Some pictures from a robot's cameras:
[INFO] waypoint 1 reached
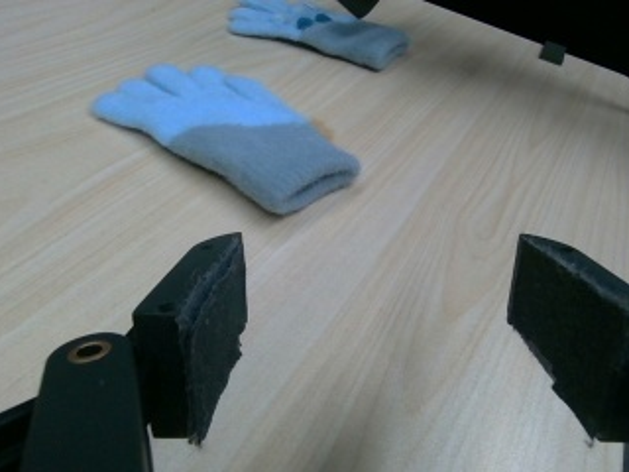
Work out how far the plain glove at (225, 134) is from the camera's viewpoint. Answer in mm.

202

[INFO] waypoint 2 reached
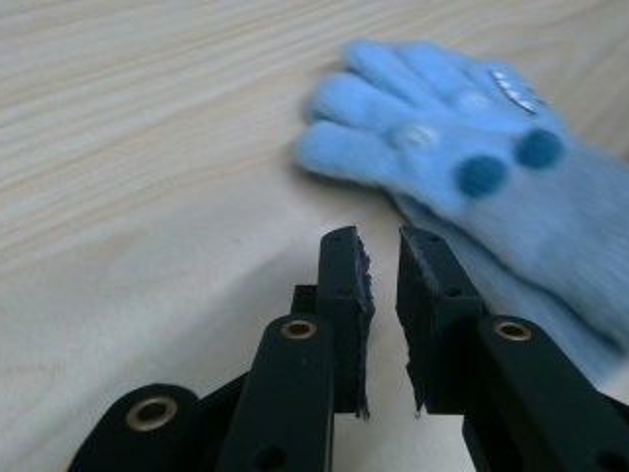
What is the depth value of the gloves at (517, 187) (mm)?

118

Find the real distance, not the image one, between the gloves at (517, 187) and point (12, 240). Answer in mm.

138

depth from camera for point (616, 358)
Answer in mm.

106

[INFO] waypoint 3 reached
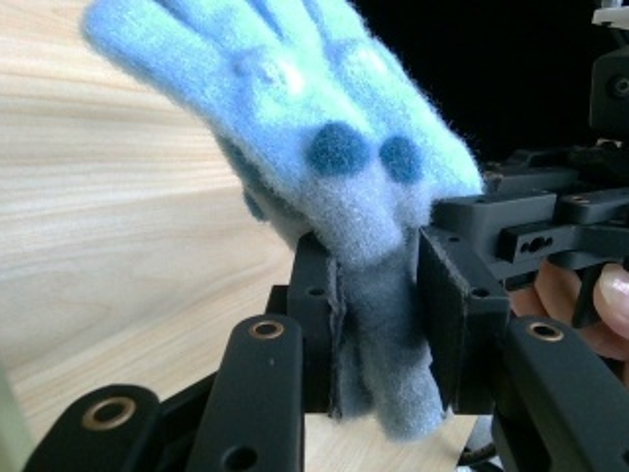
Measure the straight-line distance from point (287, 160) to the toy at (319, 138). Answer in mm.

8

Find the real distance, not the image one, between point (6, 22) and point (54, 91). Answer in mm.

43

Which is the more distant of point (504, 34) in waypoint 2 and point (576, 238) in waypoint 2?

point (504, 34) in waypoint 2

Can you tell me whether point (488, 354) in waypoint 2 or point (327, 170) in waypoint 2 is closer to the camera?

point (488, 354) in waypoint 2

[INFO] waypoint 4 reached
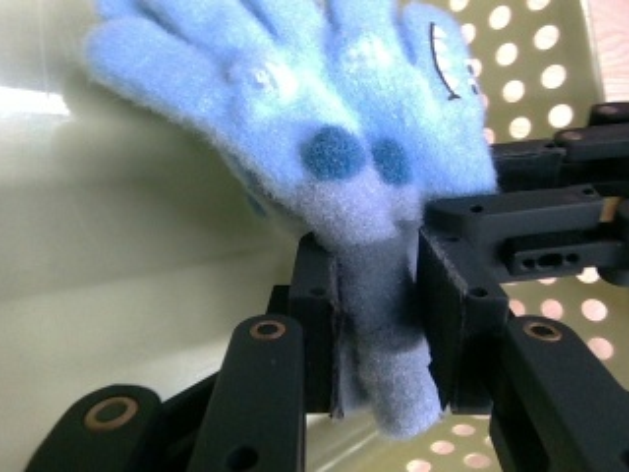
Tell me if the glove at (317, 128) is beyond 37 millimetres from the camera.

yes

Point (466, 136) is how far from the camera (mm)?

94

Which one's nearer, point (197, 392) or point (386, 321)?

point (197, 392)

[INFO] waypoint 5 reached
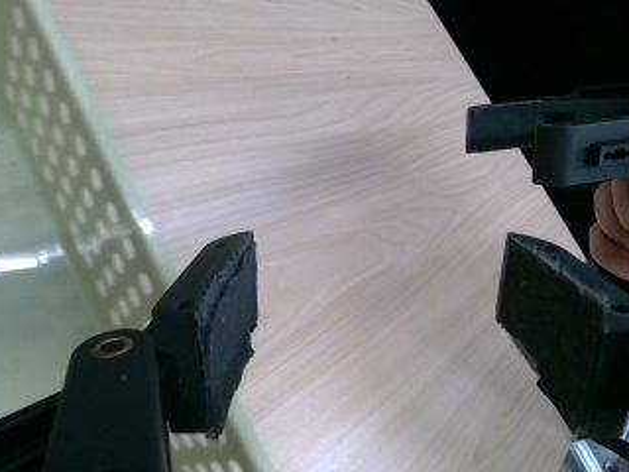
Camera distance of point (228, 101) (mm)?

313

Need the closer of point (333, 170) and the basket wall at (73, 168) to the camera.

basket wall at (73, 168)

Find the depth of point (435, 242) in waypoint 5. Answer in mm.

379

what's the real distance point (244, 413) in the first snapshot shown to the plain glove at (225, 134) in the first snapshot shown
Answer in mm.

126

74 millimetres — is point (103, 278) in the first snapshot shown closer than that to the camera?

no

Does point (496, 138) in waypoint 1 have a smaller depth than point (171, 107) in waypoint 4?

no

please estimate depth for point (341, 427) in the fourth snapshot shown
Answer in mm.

162

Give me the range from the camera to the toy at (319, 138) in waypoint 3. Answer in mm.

88

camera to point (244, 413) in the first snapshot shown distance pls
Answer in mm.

130

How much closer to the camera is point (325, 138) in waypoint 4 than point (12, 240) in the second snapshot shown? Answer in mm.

34

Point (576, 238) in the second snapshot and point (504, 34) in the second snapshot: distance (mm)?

127

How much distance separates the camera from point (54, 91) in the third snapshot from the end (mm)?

245

